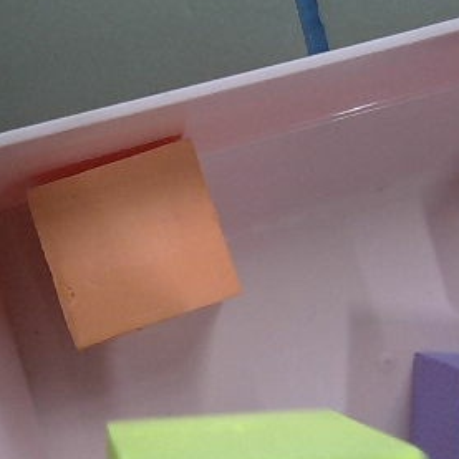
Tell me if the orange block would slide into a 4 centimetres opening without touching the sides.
no
